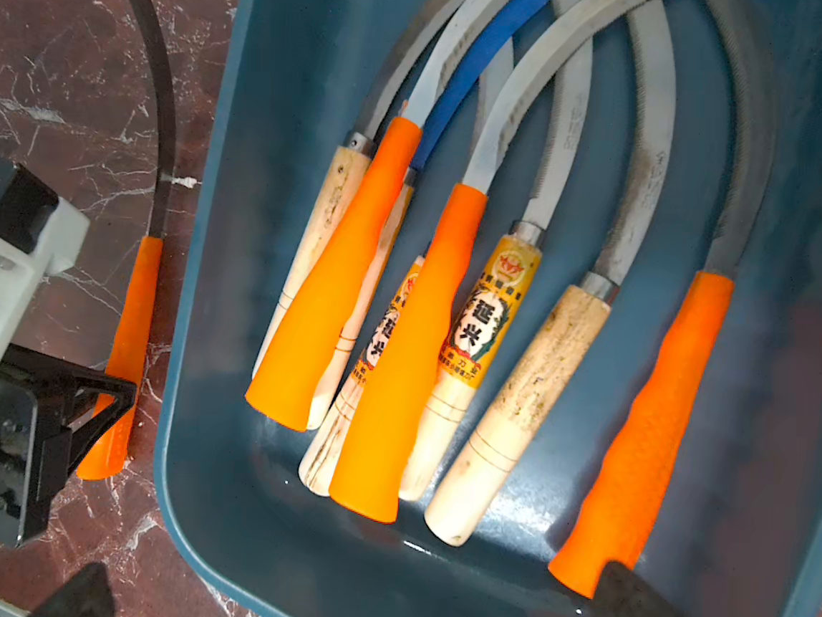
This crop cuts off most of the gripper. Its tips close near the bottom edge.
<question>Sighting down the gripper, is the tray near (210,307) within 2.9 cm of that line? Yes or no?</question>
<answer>No</answer>
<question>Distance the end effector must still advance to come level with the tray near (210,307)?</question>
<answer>14.4 cm</answer>
